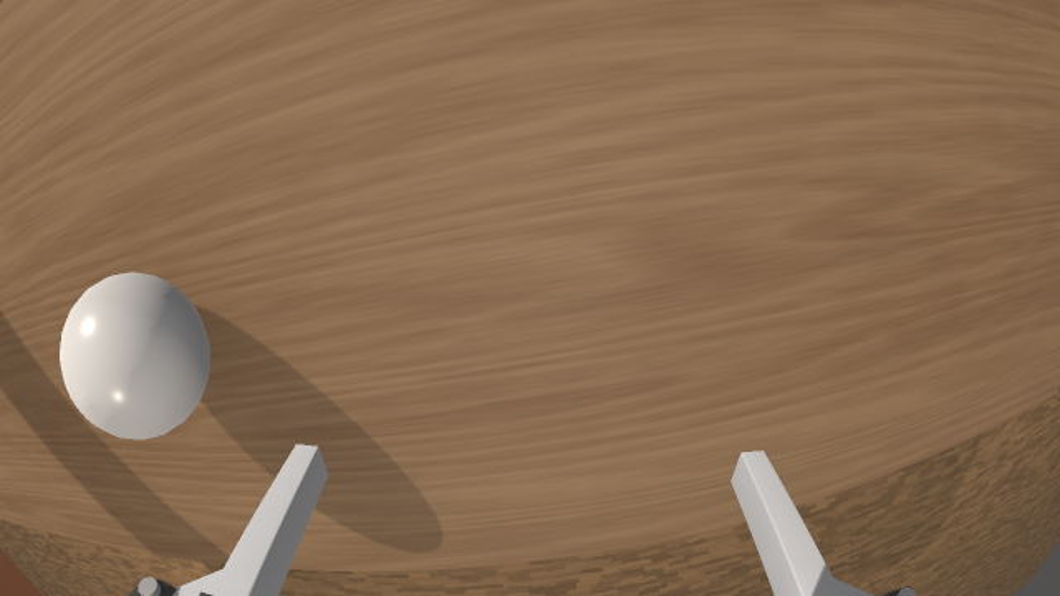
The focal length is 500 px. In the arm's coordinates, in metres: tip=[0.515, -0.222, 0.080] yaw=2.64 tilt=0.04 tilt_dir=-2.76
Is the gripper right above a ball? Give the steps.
Ball: pixel (134, 356)
Spot straight below the gripper: (527, 351)
Error right in the picture ≈ -0.114 m
Error up in the picture ≈ 0.021 m
Picture right, in the arm's axes = (cos(yaw), sin(yaw)) = (cos(2.64), sin(2.64)) = (-0.877, 0.481)
Picture up, in the arm's axes = (-sin(yaw), cos(yaw)) = (-0.481, -0.877)
Move = error right × picture right + error up × picture up = -0.114 × (-0.877, 0.481) + 0.021 × (-0.481, -0.877) = (0.090, -0.073) m
Goal = tip + move = (0.515, -0.222) + (0.090, -0.073) = (0.605, -0.295) m
Distance to move = √(0.090² + (-0.073)²) = 0.116 m
Lined up (within 0.02 m)? 0.116 ≥ 0.02, so no
